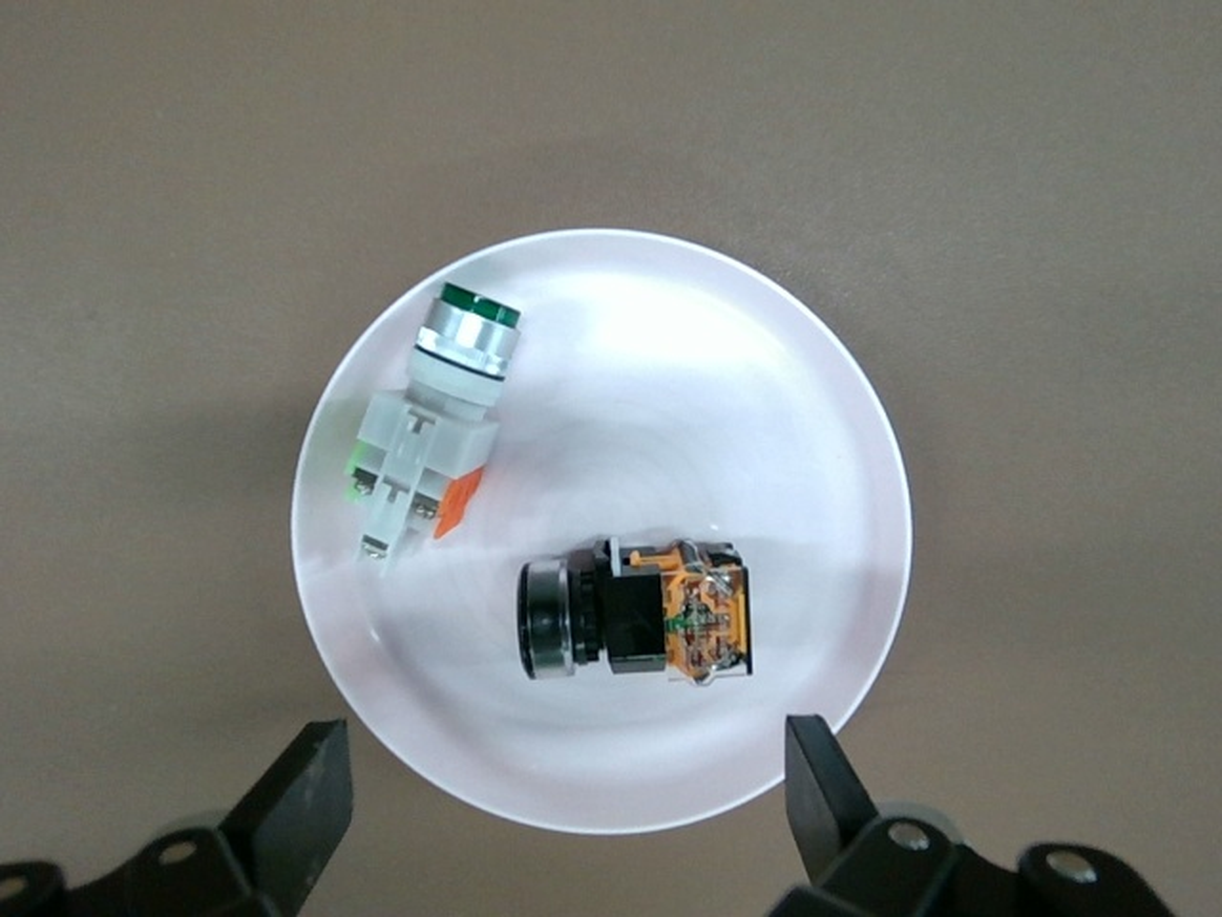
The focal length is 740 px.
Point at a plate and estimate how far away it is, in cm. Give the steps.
Location: (762, 409)
Edge pixels: (374, 735), (826, 326)
Span in pixels = sqrt((826 - 374)^2 + (735 - 326)^2) = 610 px
Actual span: about 18.5 cm
Depth = focal length * actual span / span in pixels = 740 * 18.5 / 610 = 22.4 cm
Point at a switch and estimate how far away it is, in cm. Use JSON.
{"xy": [631, 614], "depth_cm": 21.1}
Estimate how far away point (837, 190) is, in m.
0.22
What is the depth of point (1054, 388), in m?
0.22
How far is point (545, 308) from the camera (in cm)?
22.0
